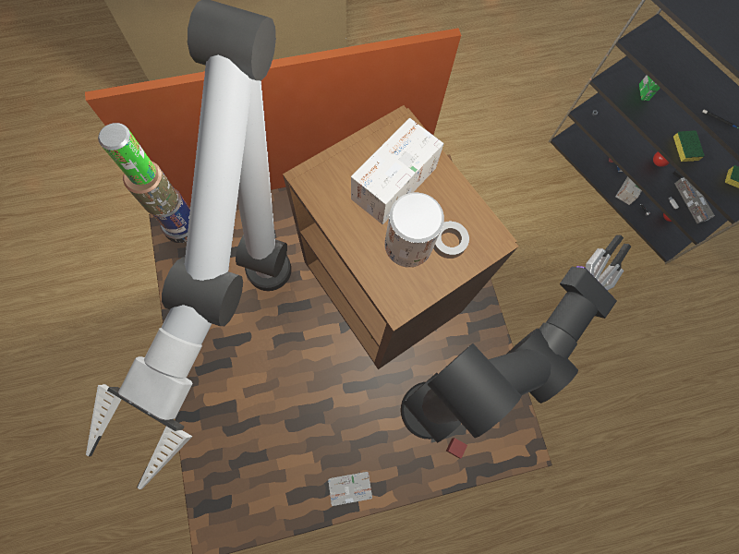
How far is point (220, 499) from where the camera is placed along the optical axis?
1.07 meters

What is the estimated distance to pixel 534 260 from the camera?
2.16 m

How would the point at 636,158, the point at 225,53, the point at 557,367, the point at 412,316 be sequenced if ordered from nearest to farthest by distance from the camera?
the point at 225,53 → the point at 412,316 → the point at 557,367 → the point at 636,158

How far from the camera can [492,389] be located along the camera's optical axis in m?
0.71

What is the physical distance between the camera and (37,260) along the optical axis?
207.5 cm

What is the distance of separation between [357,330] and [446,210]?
443mm

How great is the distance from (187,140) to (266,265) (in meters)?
0.40

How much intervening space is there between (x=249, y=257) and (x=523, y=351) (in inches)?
22.68

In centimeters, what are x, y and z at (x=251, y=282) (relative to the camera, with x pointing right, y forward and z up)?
(-27.0, 117.9, -1.2)

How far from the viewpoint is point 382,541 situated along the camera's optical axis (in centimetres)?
181.0

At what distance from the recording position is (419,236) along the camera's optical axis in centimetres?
68.3

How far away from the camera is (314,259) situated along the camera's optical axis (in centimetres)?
120.6

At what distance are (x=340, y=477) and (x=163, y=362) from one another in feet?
1.75

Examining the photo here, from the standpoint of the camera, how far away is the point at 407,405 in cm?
100.3

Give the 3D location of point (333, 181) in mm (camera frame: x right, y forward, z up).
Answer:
(-57, 826, 153)

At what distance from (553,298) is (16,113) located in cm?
246.2

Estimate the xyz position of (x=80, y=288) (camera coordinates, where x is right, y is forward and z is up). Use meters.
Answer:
(-1.148, 2.047, -0.046)

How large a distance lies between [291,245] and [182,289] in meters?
0.54

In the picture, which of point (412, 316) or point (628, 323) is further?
point (628, 323)

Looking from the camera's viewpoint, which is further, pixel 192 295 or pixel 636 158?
pixel 636 158

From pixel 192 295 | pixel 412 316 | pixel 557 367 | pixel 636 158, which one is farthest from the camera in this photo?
pixel 636 158

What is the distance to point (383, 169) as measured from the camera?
752 mm

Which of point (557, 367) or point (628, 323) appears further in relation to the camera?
point (628, 323)
